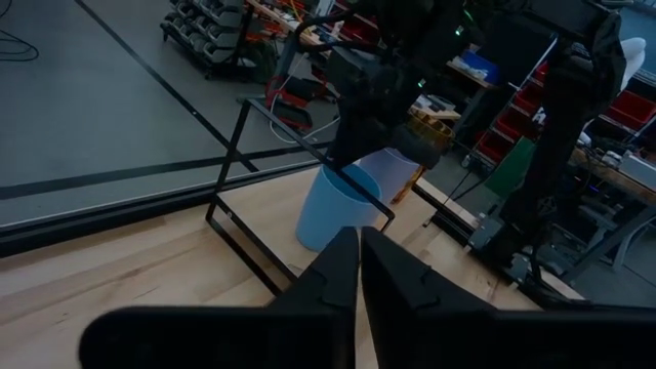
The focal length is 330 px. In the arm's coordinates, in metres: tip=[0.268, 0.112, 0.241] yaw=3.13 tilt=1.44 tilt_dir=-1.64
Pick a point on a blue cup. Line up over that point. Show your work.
Blue cup: at (338, 208)
Going straight down, the gripper lands: below the picture
Offset right in the picture: about 0.050 m
Offset up in the picture: about 0.220 m
Picture right, in the arm's axes = (cos(yaw), sin(yaw)) = (cos(3.13), sin(3.13)) = (-1.000, 0.012)
Picture up, in the arm's axes = (-sin(yaw), cos(yaw)) = (-0.012, -1.000)
Move = offset right * picture right + offset up * picture up = 0.050 * (-1.000, 0.012) + 0.220 * (-0.012, -1.000) = (-0.053, -0.219) m
New position = tip + move = (0.268, 0.112) + (-0.053, -0.219) = (0.215, -0.107) m
Length of the move = sqrt((-0.053)^2 + (-0.219)^2) = 0.225 m
Lined up to begin with (within 0.02 m)? 0.225 >= 0.02, so no
